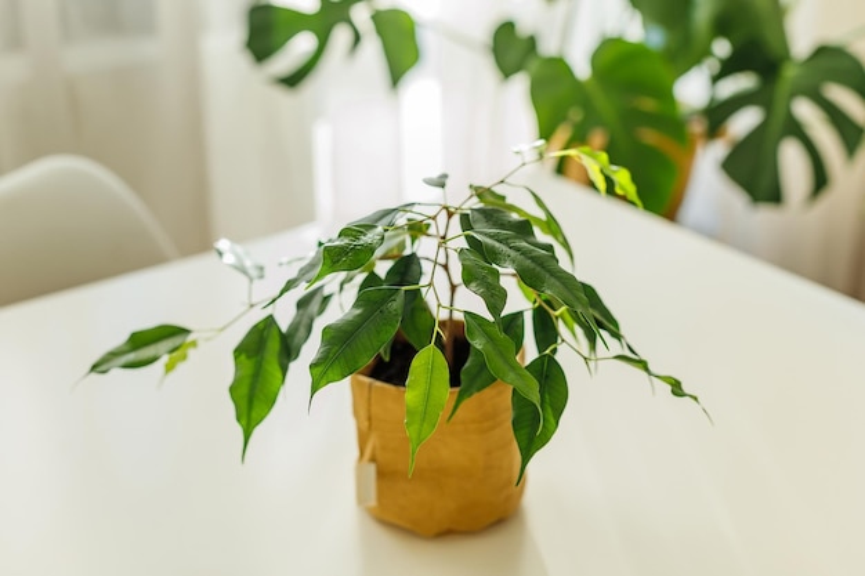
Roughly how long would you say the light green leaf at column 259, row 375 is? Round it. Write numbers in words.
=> ten centimetres
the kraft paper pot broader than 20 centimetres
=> no
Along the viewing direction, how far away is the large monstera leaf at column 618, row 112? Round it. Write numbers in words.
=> two hundred eighteen centimetres
